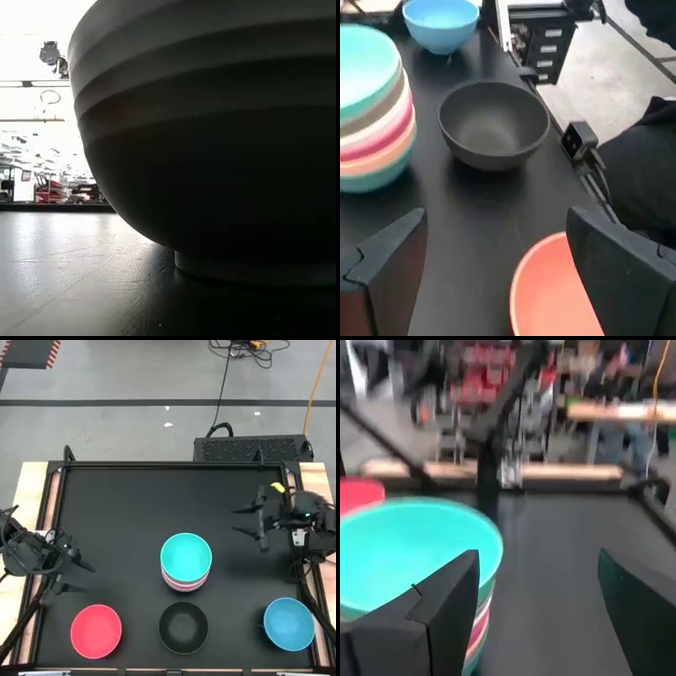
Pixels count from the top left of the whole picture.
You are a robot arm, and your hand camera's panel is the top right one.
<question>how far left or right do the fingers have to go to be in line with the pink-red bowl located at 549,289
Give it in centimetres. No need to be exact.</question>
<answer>7 centimetres to the right.</answer>
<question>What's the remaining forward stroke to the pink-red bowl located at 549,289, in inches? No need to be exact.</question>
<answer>~6 inches.</answer>
